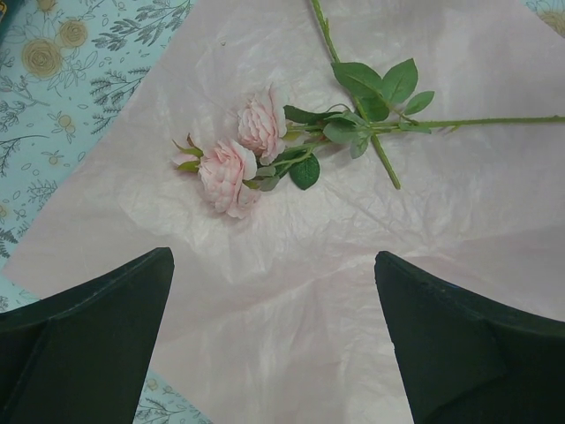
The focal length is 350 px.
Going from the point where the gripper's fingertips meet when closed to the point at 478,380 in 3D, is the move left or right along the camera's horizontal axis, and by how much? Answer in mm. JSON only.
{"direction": "right", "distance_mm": 45}

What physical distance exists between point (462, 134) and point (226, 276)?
0.297m

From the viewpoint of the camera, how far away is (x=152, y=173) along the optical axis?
1.170 feet

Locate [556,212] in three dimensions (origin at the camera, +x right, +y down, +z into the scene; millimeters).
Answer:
(318, -3, 387)

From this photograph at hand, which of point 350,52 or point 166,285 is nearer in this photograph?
point 166,285

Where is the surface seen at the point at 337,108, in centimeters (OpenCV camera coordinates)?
(6.5, -11.3, 36.5)

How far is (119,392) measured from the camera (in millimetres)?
101

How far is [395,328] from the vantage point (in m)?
0.125

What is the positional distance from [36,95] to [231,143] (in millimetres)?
218

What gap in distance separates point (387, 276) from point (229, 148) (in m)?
0.213

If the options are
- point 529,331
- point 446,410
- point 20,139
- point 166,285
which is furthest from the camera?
point 20,139

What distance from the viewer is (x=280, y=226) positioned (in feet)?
1.214

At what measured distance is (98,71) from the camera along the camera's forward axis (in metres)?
0.350

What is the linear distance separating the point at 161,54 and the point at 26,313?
0.336 meters

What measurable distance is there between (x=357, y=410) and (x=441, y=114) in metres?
0.312

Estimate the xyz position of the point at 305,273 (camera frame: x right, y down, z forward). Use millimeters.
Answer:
(32, 63, 375)

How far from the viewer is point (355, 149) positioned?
0.331 m

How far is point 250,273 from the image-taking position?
367 mm

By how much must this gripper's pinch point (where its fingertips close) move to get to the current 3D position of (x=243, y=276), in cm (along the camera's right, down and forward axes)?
(-3.3, 4.6, 21.7)

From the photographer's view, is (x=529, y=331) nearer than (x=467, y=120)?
Yes

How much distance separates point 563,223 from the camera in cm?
38.9

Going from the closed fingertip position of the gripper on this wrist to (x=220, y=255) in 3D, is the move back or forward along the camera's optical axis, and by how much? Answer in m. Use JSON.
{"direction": "forward", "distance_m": 0.214}

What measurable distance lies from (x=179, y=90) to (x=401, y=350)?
0.326 meters

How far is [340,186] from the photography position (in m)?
0.371

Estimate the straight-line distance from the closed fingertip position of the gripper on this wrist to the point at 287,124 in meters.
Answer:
0.219

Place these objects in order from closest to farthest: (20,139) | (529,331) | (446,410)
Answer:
1. (529,331)
2. (446,410)
3. (20,139)
